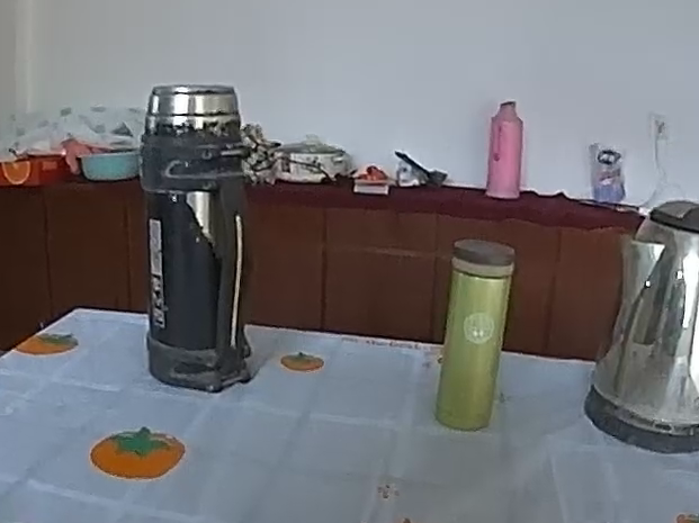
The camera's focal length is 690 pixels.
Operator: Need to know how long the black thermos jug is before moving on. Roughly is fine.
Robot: ~0.33 m
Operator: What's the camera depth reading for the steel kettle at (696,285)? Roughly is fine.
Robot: ~0.61 m
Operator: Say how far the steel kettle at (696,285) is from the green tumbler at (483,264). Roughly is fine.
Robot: ~0.23 m
